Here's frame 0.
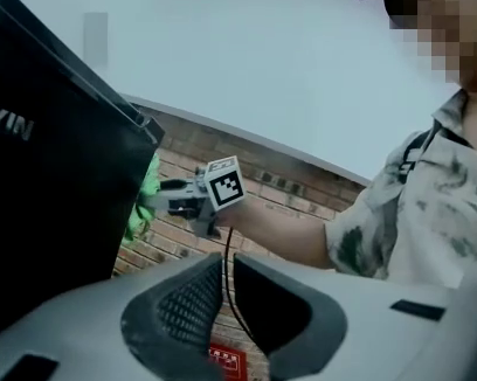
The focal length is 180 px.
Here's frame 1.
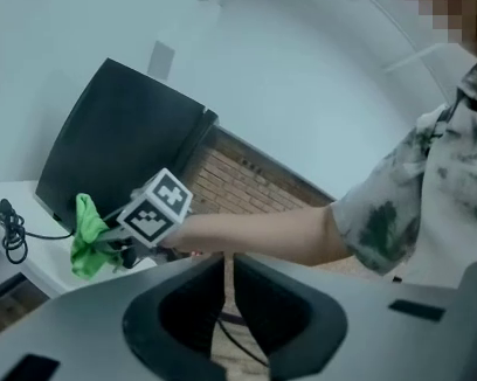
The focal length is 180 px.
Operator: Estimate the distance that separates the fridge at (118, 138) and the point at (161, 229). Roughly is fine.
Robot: 299 mm or so.
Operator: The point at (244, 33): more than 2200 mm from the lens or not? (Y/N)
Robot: N
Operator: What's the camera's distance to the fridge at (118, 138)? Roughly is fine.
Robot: Estimated at 371 mm.
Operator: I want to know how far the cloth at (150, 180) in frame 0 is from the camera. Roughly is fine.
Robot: It's about 285 mm away.
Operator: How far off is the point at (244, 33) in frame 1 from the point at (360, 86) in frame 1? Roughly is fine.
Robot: ~1229 mm
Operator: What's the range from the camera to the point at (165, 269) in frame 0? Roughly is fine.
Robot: Depth: 85 mm.
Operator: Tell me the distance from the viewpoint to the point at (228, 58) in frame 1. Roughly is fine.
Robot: Estimated at 1066 mm.
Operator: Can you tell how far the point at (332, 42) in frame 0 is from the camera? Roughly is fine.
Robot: Approximately 603 mm.
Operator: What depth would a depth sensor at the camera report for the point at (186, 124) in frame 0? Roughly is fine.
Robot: Estimated at 713 mm.
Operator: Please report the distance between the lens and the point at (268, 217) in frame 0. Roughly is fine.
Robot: Approximately 365 mm.
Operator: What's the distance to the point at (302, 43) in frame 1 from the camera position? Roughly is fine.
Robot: It's about 1185 mm away.
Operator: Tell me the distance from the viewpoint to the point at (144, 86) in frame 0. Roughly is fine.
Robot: That's 547 mm.
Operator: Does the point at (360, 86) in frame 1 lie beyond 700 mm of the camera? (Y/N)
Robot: Y
